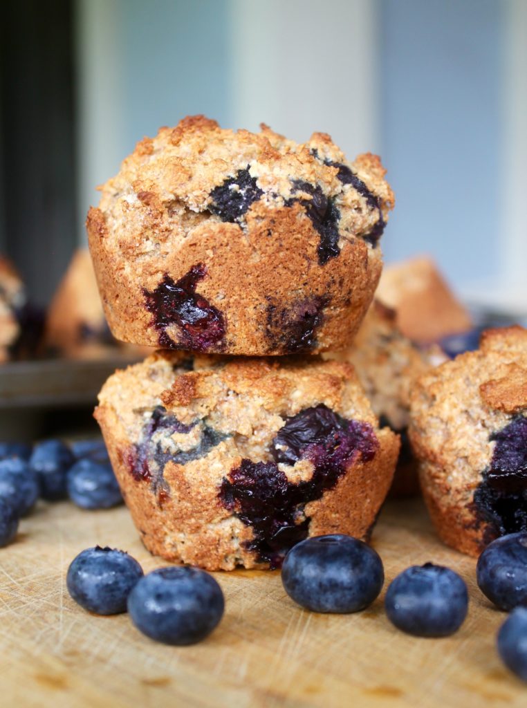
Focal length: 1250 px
Planning a pinch grasp: is the muffin at x=239, y=241 narrower than the 10 cm finger gap?
=> yes
How broad is the whole blueberry at x=333, y=574? Give it in centimeters.
=> 2.0
What's the depth of the muffin at x=239, y=241 in this frame? Give it in centimeters.
=> 26.0
Where along the depth axis is the whole blueberry at x=333, y=574, counting from the camera? Give it in centimeters.
=> 24.8
